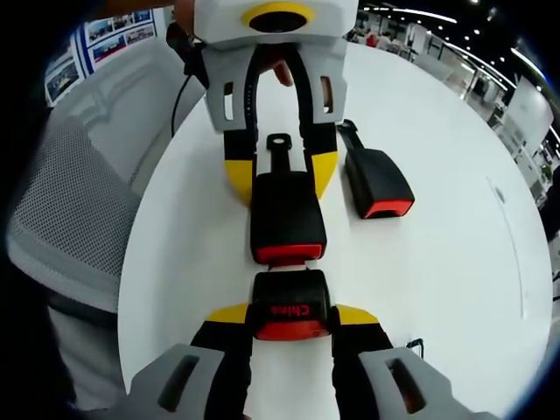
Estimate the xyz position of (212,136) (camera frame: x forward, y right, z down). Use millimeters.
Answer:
(222, -100, -108)

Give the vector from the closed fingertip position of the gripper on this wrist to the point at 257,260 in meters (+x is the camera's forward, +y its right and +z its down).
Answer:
(0.005, -0.024, -0.030)

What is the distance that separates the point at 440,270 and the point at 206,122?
0.360 meters

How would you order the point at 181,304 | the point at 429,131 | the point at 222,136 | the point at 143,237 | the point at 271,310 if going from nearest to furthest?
the point at 271,310
the point at 181,304
the point at 143,237
the point at 222,136
the point at 429,131

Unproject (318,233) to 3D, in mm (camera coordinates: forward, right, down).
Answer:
(126, 22, 11)

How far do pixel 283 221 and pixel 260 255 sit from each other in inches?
1.11

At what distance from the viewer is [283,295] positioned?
4.18 inches

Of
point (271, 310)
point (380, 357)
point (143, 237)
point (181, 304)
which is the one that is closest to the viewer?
point (380, 357)

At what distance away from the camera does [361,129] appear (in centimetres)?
22.7

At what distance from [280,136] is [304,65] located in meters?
0.113

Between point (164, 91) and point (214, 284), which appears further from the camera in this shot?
point (164, 91)

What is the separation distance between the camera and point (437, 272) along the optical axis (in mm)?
131

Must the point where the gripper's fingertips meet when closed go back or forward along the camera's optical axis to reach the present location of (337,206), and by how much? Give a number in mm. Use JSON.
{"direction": "forward", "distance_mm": 41}

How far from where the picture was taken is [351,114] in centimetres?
24.7

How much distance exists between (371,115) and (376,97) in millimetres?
101

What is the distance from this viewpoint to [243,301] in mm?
129

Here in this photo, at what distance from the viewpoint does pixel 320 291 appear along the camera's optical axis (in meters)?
0.107

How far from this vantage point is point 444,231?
0.496ft

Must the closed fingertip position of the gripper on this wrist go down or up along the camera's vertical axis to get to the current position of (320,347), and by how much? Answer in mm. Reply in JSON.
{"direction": "down", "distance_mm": 35}

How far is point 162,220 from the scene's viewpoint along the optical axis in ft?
0.533

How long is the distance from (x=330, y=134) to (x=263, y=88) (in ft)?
0.841

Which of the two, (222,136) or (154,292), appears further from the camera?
(222,136)

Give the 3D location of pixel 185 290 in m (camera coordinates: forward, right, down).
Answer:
(0.131, -0.084, 0.062)

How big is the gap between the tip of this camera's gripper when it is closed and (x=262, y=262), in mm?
36

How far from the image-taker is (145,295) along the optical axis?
0.412 ft

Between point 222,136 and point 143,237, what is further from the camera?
point 222,136
